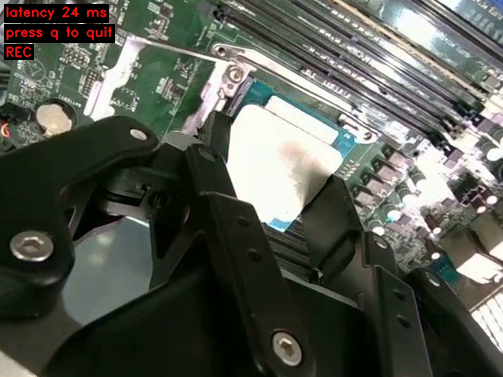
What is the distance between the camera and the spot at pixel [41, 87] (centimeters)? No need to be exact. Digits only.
21
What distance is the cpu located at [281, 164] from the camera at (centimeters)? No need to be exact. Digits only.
15
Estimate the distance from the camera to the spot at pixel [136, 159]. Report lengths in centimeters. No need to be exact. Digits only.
10
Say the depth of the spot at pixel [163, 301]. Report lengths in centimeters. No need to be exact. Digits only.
7
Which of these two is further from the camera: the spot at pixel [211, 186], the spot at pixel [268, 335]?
spot at pixel [211, 186]
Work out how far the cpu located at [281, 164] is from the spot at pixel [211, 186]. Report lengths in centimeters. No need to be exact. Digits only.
6
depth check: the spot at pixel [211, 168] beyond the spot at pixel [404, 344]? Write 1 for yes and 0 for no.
1
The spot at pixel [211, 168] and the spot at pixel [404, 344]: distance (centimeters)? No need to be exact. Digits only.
6
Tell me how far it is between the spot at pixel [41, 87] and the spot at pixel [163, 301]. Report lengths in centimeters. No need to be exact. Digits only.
19
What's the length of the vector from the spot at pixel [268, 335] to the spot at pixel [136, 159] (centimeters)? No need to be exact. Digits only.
6
